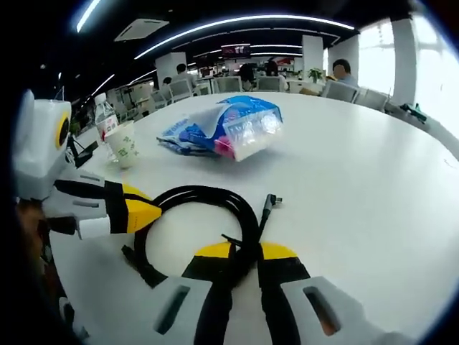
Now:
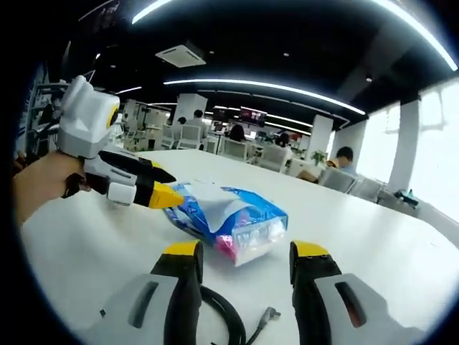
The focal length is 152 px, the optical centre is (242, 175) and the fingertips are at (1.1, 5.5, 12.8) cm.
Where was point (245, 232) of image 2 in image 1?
[237, 124]
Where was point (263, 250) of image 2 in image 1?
[262, 142]
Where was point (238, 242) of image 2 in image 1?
[232, 135]
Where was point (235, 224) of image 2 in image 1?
[225, 119]
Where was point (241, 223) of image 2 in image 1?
[230, 117]
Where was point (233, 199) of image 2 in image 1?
[224, 107]
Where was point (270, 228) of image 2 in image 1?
[263, 120]
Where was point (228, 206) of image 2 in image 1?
[219, 112]
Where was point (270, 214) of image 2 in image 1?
[258, 106]
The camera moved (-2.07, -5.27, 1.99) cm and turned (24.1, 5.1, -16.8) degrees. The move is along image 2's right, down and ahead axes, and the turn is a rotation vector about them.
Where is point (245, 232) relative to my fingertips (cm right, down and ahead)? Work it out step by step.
Same point in image 1: (237, 124)
Lens distortion: too large to triangulate
Depth ≈ 17.3 cm
Right of the camera ≈ 0.4 cm
Down from the camera ≈ 6.8 cm
Offset = (right, down, depth) - fingertips = (0.4, 6.8, 17.3) - (1.1, 5.5, 12.8) = (-0.7, 1.3, 4.5) cm
Between the fingers? no
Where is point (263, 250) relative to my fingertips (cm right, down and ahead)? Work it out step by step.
Same point in image 1: (262, 142)
Lens distortion: too large to triangulate
Depth ≈ 18.6 cm
Right of the camera ≈ 2.8 cm
Down from the camera ≈ 10.2 cm
Offset = (right, down, depth) - fingertips = (2.8, 10.2, 18.6) - (1.1, 5.5, 12.8) = (1.7, 4.7, 5.8) cm
Between the fingers? no
